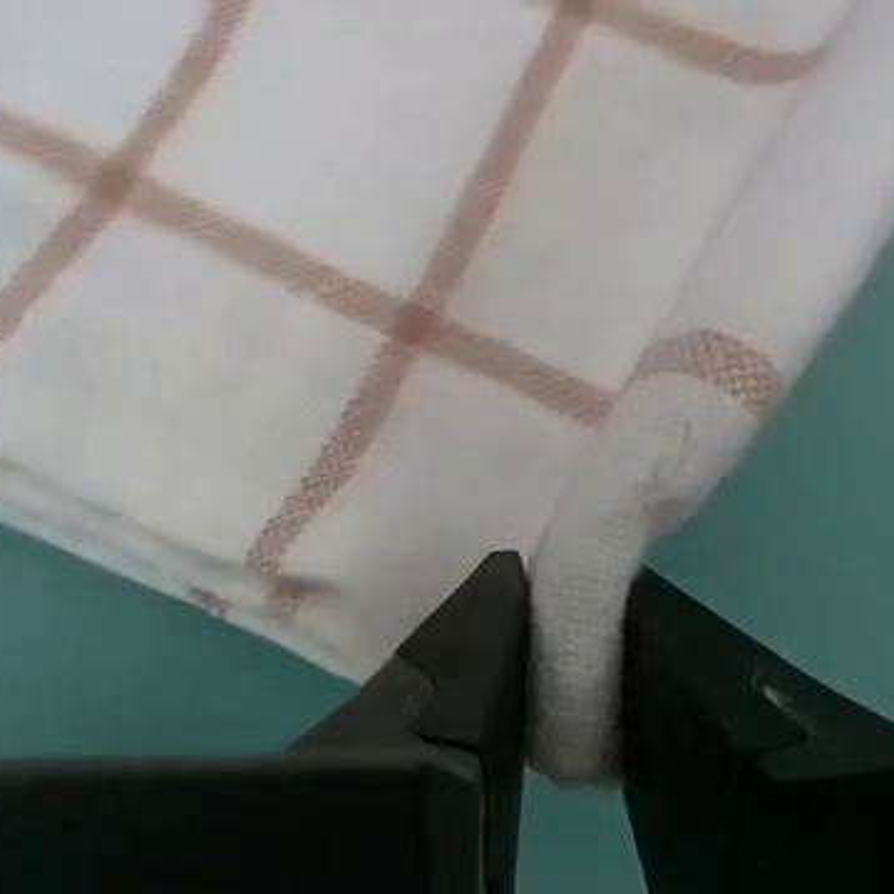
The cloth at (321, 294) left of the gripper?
yes
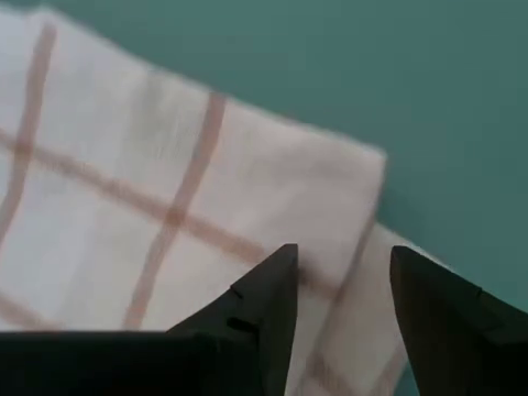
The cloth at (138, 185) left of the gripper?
yes
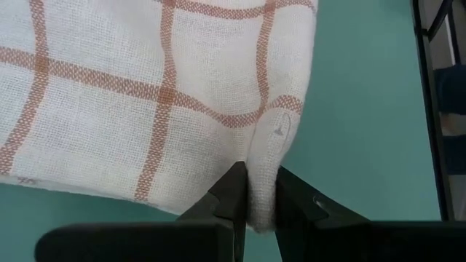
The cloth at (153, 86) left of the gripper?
yes
